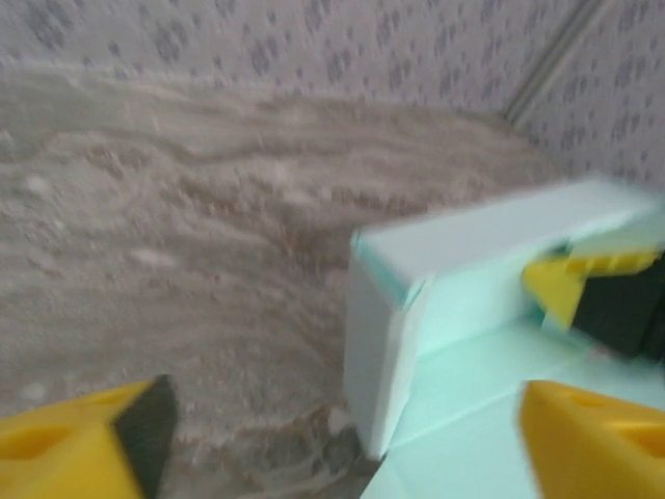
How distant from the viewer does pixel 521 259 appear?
0.766 ft

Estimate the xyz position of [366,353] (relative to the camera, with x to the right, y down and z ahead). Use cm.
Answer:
(1.2, 4.5, 17.6)

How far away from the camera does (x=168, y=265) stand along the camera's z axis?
307 millimetres

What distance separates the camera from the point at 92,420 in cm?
7.0

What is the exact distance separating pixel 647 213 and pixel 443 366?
0.434 ft

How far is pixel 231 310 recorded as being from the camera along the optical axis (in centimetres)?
29.9

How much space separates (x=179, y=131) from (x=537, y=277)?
36.1 cm

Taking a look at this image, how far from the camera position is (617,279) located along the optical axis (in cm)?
20.0

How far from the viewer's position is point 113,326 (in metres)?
0.261

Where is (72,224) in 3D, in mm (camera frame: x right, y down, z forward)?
(-198, -19, 302)

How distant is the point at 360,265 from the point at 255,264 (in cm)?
19.2

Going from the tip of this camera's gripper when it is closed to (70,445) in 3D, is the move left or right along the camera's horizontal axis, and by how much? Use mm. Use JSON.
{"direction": "left", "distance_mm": 43}

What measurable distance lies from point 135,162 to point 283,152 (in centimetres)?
15.4

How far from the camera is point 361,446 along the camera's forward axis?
0.265 m

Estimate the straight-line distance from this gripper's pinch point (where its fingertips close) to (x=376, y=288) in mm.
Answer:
63

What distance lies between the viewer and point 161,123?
0.417m

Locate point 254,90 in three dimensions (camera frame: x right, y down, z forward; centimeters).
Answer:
(-10.8, -20.6, 52.7)

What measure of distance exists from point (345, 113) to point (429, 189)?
166 mm

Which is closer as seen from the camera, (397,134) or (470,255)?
(470,255)

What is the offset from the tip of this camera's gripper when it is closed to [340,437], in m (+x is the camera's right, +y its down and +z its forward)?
(0.000, 0.086, 0.171)

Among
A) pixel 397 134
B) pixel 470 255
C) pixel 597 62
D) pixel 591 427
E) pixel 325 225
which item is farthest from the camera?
pixel 597 62

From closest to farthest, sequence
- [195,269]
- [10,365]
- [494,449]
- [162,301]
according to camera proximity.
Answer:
[494,449] → [10,365] → [162,301] → [195,269]

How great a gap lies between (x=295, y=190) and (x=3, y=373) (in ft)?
0.896

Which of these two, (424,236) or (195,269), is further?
(195,269)

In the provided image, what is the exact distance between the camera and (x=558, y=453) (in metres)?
0.077

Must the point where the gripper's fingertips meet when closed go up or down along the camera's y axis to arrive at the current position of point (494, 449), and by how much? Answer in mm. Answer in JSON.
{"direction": "down", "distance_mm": 63}
